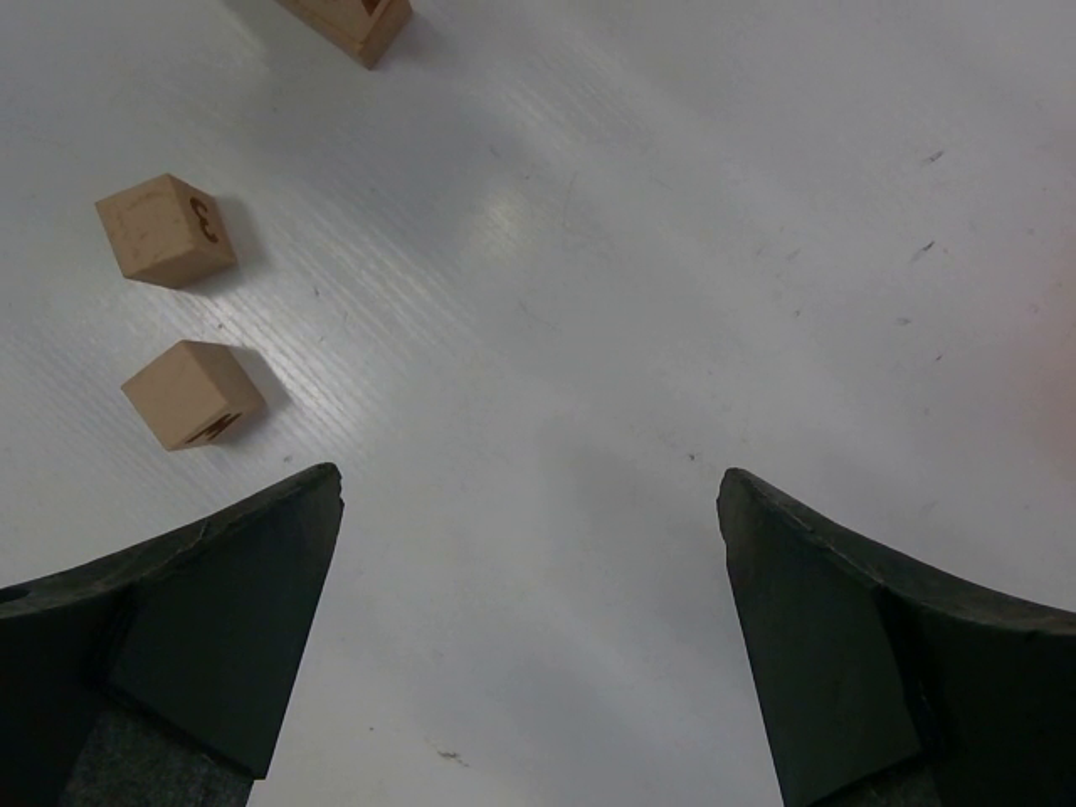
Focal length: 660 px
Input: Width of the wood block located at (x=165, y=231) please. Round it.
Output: roughly 0.04 meters
